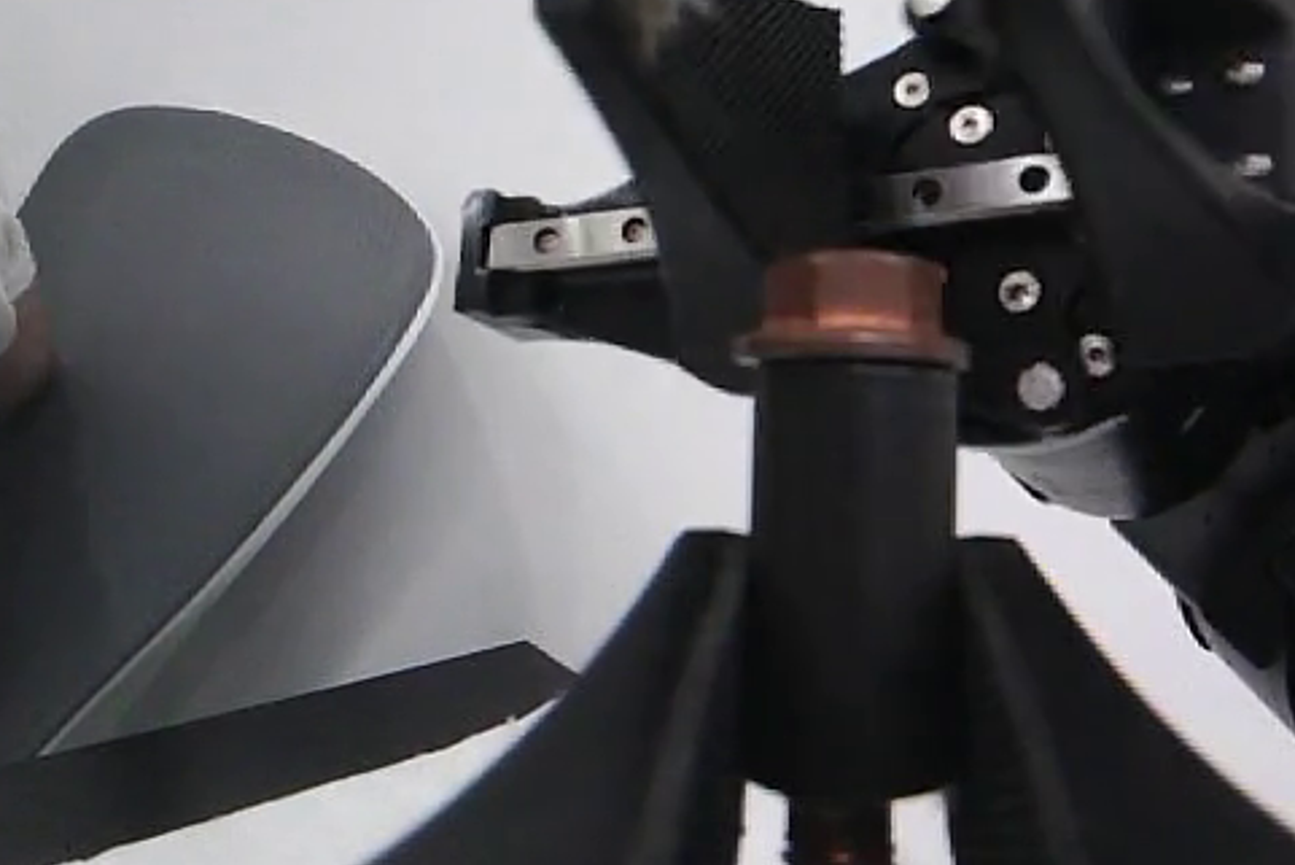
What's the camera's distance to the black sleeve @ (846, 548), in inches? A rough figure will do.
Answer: 4 in from the camera.
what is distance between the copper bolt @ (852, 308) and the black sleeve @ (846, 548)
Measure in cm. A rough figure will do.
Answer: It's about 2 cm.
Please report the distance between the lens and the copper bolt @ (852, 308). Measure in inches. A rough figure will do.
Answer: That's 4 in.
